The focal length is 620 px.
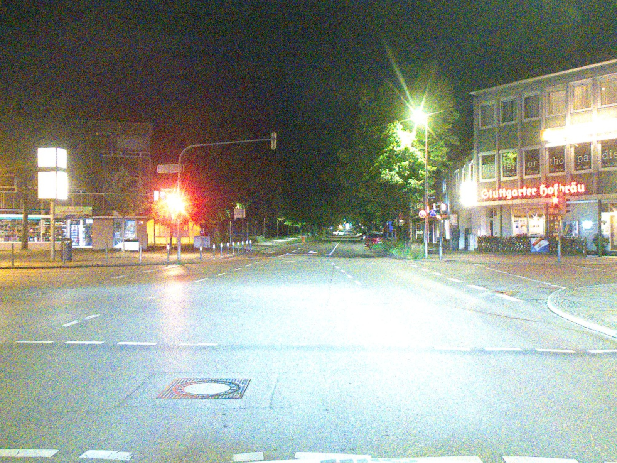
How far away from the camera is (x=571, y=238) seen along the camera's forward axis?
34939mm

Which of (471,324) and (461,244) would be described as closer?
(471,324)

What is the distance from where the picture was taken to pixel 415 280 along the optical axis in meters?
20.4

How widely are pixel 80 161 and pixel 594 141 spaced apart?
34879 mm

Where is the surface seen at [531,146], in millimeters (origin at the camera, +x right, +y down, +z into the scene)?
(13509, -4898, 37149)

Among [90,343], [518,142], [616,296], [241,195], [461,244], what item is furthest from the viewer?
[241,195]

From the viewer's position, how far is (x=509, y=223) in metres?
41.1

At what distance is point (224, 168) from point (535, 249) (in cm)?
3063

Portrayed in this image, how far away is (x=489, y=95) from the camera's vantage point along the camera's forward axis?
39557 millimetres

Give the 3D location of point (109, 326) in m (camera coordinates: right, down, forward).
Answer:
(-3.13, 1.43, 9.96)

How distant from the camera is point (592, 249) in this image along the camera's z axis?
36.4m

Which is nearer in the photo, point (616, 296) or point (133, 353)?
point (133, 353)

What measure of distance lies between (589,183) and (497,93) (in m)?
8.48

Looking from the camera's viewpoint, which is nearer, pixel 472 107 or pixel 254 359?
pixel 254 359

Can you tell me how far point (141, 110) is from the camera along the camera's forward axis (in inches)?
2321

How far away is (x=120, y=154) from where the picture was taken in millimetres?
52743

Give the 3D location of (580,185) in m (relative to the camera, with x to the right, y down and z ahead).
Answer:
(15.34, -2.45, 34.44)

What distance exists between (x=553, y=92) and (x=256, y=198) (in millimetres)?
36242

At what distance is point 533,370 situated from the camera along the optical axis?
22.9 feet

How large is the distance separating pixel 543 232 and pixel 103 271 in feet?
88.4

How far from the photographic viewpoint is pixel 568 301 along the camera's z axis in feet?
42.9

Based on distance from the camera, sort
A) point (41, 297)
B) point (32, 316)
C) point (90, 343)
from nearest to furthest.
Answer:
point (90, 343) < point (32, 316) < point (41, 297)

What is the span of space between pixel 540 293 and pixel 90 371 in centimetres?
1209
